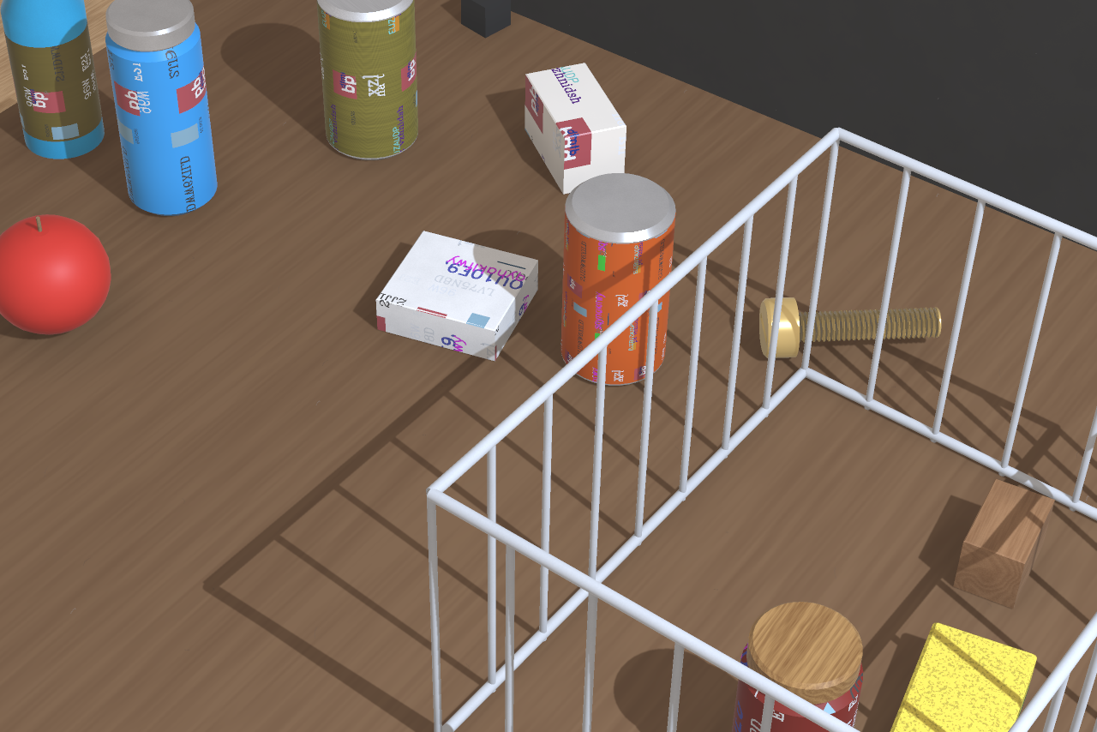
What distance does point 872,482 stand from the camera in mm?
1228

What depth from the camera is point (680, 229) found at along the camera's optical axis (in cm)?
140.4

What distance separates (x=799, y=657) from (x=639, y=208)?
0.336 meters

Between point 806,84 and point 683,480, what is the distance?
2.294ft

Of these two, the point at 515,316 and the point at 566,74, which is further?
the point at 566,74

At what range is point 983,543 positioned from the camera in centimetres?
114.0

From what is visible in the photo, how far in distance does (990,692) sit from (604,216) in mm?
354

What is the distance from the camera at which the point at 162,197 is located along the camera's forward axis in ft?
4.548

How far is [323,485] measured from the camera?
3.997 feet

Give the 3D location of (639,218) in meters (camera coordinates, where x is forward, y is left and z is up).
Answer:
(1.215, -0.054, 0.087)

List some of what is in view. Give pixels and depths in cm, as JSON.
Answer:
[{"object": "jar", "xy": [801, 665], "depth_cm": 98.5}, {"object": "box", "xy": [458, 295], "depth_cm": 130.7}]

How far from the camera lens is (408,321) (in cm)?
130.6

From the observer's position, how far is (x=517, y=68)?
5.062 ft

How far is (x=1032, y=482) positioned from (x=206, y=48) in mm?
709

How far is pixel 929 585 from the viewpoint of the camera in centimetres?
116.9

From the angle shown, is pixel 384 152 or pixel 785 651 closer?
pixel 785 651

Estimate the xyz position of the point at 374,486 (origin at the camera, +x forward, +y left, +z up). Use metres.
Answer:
(1.219, 0.103, -0.071)

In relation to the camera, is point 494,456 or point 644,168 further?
point 644,168
